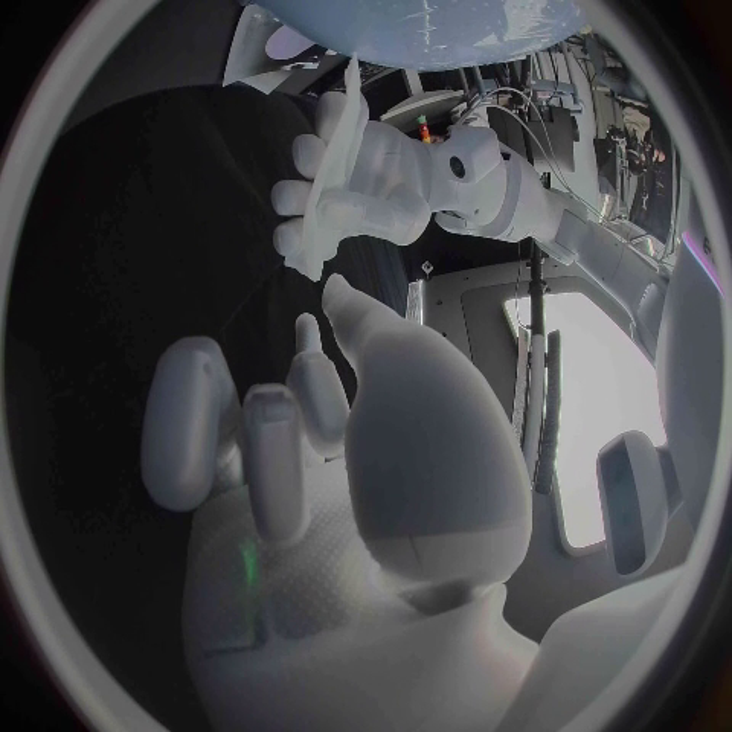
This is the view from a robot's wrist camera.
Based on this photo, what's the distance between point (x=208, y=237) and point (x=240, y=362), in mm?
Estimated: 289 millimetres.
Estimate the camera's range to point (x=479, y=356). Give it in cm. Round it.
Somewhere near 162 centimetres.
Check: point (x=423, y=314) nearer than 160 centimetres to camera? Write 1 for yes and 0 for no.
0
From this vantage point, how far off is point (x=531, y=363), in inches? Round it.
Approximately 18 inches.
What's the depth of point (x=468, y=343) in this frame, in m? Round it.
I'd say 1.76 metres.
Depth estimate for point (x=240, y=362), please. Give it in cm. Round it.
That's 51 centimetres.
